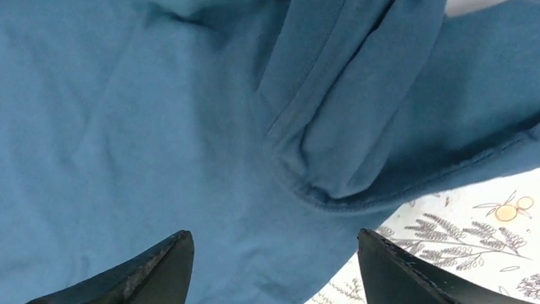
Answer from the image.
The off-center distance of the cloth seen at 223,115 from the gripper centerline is 30 mm to the left.
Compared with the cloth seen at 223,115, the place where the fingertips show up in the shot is lower.
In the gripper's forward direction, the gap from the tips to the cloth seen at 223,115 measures 86 mm.
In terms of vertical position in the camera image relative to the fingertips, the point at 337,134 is further up.
